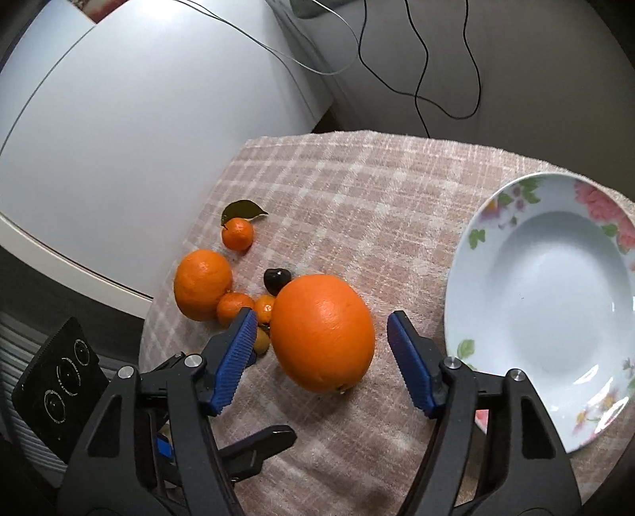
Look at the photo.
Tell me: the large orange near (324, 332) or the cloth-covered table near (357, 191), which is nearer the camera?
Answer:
The large orange is closer.
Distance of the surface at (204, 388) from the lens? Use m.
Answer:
Estimated at 0.064 m.
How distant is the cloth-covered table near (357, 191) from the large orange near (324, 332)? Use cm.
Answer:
My estimate is 14.8 cm.
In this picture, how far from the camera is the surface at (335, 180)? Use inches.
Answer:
It's 9.6 in away.
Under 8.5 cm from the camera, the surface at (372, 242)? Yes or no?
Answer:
No
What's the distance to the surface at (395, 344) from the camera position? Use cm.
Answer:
It's 9.6 cm away.
